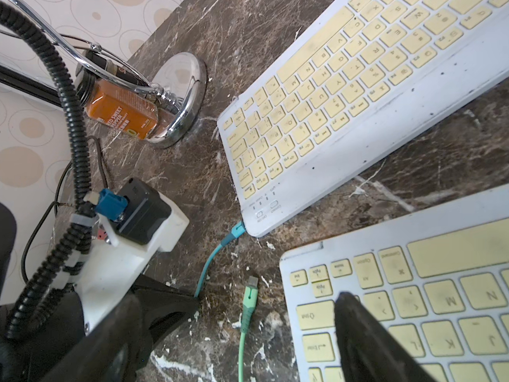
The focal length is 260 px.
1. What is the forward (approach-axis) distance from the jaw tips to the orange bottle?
10.8 inches
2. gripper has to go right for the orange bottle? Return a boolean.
false
